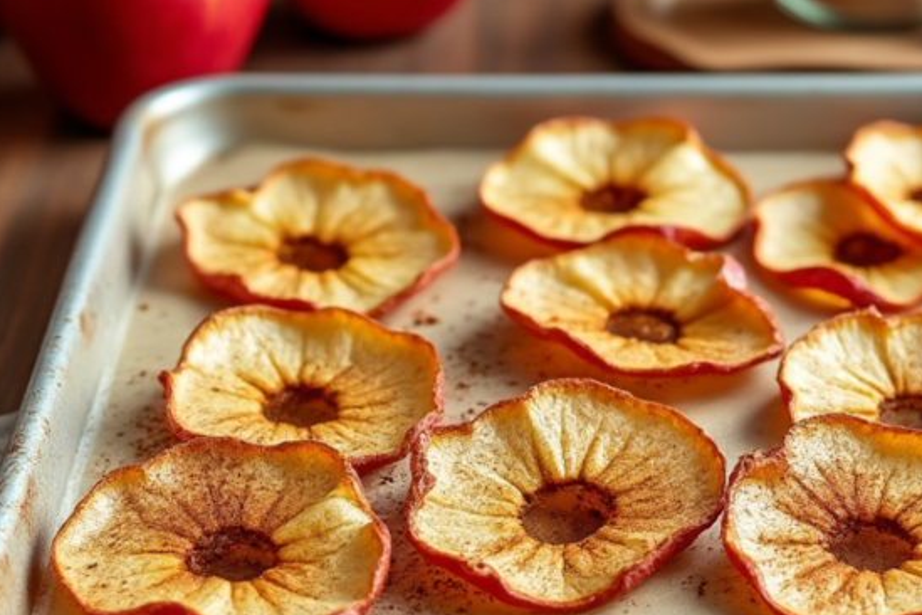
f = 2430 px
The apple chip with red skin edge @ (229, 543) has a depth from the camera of 54 centimetres.
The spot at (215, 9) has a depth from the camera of 69 centimetres.
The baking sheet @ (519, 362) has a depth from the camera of 60 centimetres.
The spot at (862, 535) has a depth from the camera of 54 centimetres.
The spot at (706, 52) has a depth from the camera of 72 centimetres.
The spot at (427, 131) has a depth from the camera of 67 centimetres.
